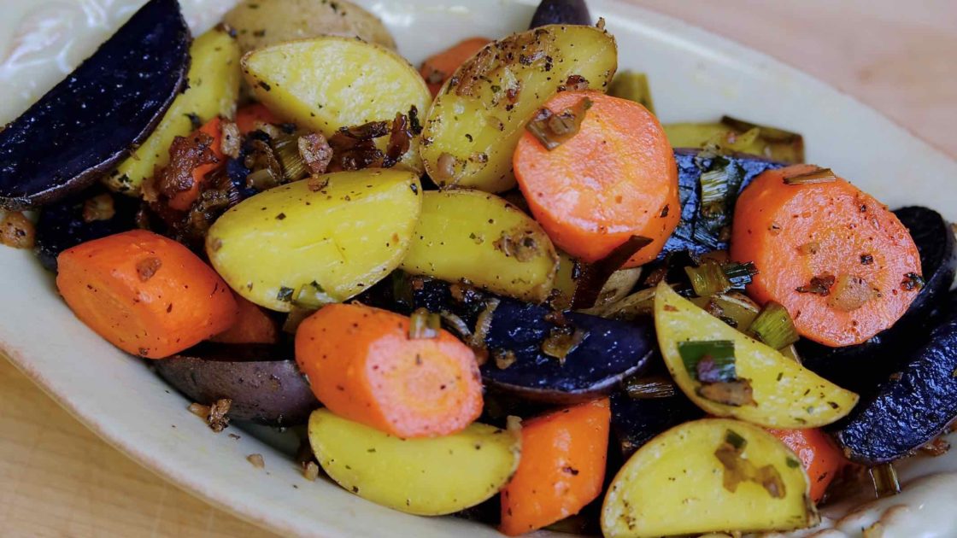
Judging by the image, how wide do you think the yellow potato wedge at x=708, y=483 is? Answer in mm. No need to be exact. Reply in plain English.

About 25 mm across.

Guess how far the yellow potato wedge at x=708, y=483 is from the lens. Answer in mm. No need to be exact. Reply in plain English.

Around 247 mm.

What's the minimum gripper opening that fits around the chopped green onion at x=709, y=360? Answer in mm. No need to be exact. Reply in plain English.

Around 10 mm, I'd say.

